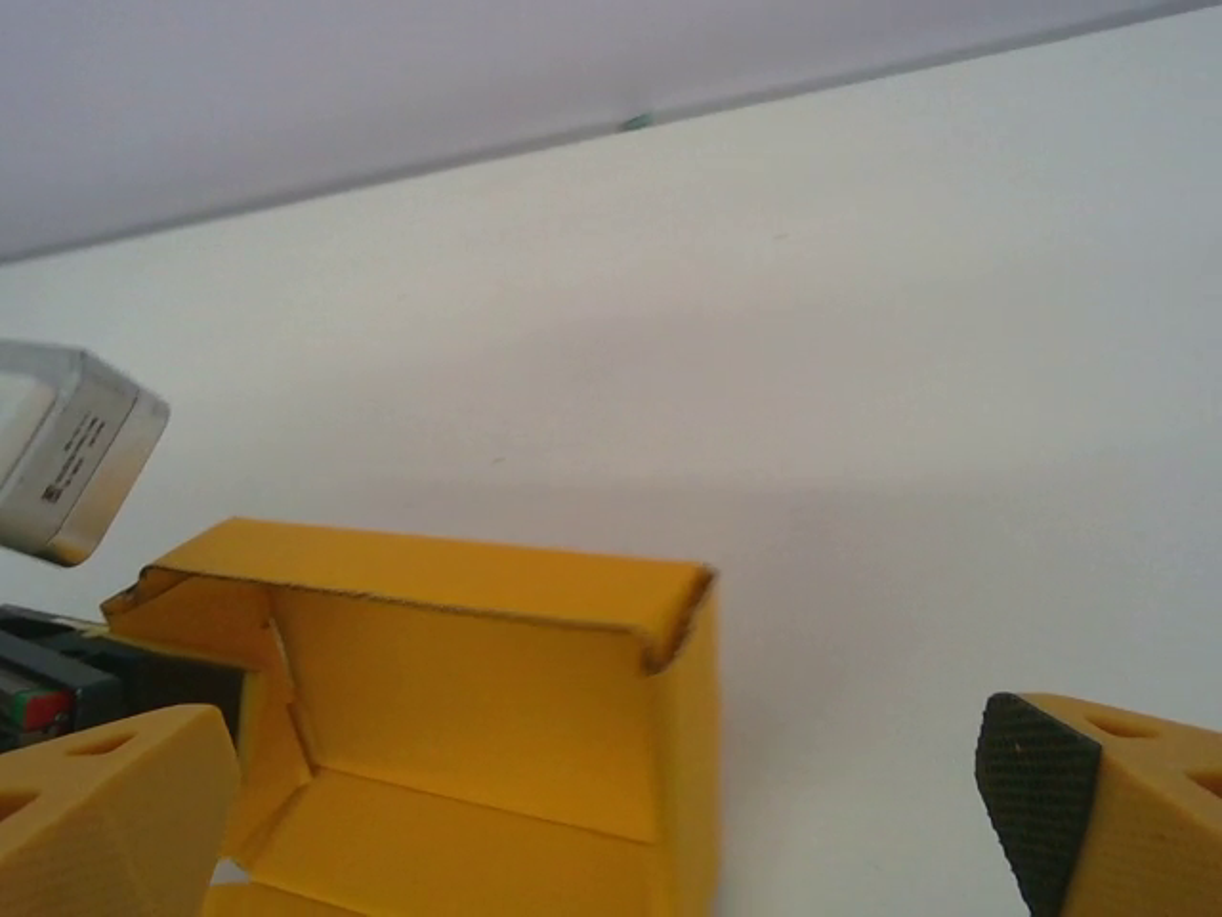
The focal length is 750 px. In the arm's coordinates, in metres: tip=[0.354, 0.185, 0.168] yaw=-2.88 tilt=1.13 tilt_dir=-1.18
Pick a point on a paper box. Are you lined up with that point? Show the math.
Paper box: at (482, 721)
Spot straight below the gripper: (760, 901)
Error right in the picture ≈ -0.069 m
Error up in the picture ≈ 0.041 m
Picture right, in the arm's axes = (cos(yaw), sin(yaw)) = (cos(-2.88), sin(-2.88)) = (-0.966, -0.259)
Picture up, in the arm's axes = (-sin(yaw), cos(yaw)) = (0.259, -0.966)
Move = error right × picture right + error up × picture up = -0.069 × (-0.966, -0.259) + 0.041 × (0.259, -0.966) = (0.077, -0.022) m
New position = tip + move = (0.354, 0.185) + (0.077, -0.022) = (0.431, 0.163) m
Distance to move = √(0.077² + (-0.022)²) = 0.080 m
Lined up (within 0.02 m)? 0.080 ≥ 0.02, so no
